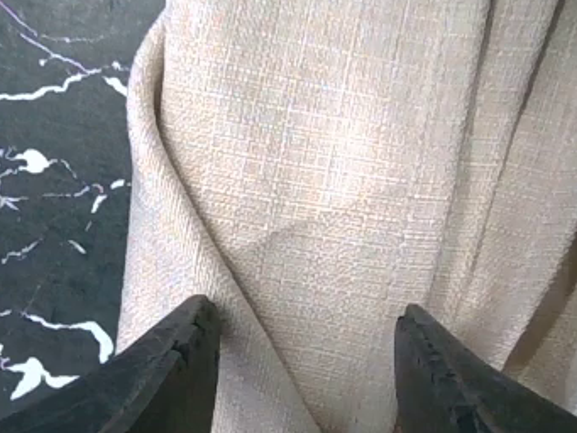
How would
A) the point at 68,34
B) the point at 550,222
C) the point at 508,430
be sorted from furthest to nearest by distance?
the point at 68,34
the point at 550,222
the point at 508,430

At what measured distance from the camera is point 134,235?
0.17m

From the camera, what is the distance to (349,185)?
0.510ft

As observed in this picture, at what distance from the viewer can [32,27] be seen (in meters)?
0.18

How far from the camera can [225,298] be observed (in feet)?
0.51

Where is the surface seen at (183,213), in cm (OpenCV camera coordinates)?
(-2.2, 0.0, 15.7)

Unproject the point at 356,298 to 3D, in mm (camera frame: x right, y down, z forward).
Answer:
(15, 18, 157)

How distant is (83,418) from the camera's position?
0.283 ft

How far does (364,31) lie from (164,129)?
1.90 inches

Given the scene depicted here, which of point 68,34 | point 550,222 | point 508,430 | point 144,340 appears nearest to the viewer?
point 508,430

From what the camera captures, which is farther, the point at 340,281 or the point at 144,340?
the point at 340,281

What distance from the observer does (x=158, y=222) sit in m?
0.16

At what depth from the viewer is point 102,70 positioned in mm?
179

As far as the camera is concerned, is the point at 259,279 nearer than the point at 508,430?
No

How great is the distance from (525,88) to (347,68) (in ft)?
0.12

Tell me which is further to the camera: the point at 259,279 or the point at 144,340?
the point at 259,279

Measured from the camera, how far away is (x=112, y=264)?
186 mm

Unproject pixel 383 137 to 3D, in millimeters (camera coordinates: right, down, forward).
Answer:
(20, -17, 154)

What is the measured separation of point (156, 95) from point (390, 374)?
0.08 metres

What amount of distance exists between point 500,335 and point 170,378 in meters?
0.08

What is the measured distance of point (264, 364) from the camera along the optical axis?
15.6 cm

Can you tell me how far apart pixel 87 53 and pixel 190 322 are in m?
0.08
